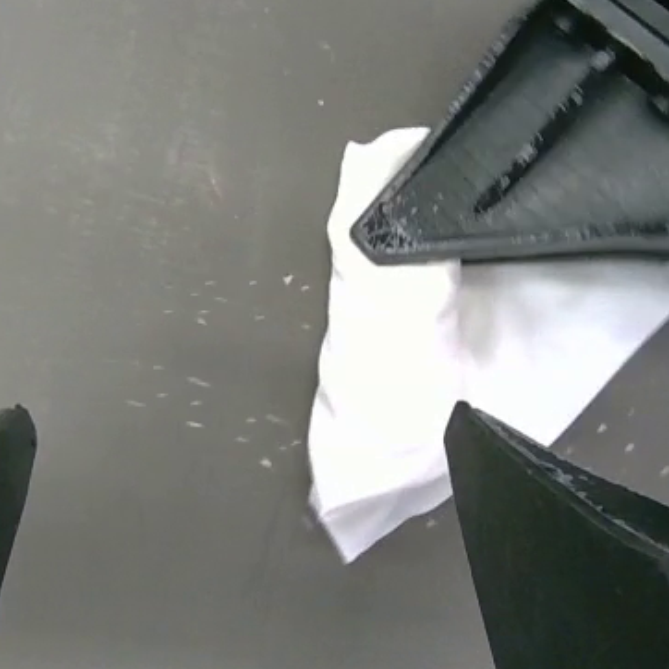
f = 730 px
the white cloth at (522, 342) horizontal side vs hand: right
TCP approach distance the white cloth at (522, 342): 0.058 m
